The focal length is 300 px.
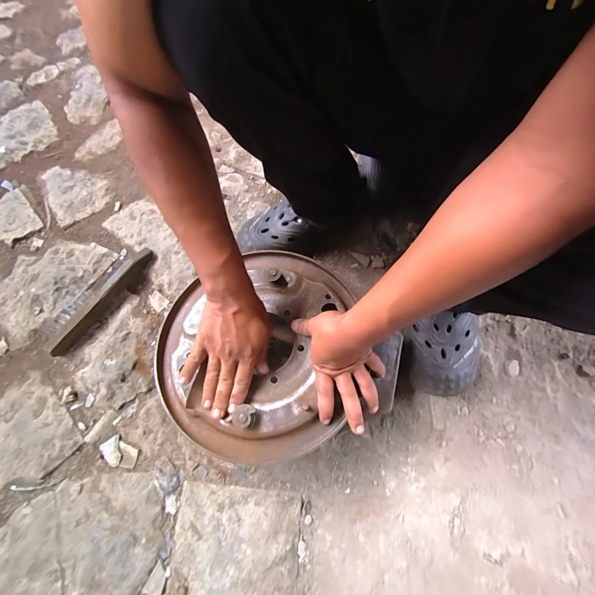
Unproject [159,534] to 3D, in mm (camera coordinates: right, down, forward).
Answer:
(-197, 338, 422)

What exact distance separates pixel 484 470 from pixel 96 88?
1.14 m

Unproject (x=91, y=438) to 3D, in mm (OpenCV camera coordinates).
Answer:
(-328, 224, 470)

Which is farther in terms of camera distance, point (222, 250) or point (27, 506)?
point (27, 506)

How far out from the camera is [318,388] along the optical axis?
38.1cm

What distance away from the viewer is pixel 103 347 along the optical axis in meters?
0.51

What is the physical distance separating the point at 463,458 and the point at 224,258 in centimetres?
46.7

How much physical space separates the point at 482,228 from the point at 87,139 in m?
0.86

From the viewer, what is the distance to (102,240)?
59.4cm

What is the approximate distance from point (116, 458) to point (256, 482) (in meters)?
0.22

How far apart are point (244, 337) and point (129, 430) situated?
289 mm

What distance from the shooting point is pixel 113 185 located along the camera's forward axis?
65.1 centimetres

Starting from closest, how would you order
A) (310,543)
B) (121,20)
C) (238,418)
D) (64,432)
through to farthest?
(121,20) < (238,418) < (310,543) < (64,432)

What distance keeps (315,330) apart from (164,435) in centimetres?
31.4

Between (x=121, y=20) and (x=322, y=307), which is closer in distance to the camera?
(x=121, y=20)

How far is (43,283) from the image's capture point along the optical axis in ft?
1.78

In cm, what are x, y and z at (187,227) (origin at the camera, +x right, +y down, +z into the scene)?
(-11.7, -7.4, 31.3)

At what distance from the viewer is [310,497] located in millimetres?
437

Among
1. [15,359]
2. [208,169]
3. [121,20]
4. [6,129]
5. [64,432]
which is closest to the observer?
[121,20]

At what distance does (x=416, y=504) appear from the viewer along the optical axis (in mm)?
439

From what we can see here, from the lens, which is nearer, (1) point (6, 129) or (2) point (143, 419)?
(2) point (143, 419)

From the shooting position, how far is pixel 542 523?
1.387 feet

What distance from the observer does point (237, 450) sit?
0.38m
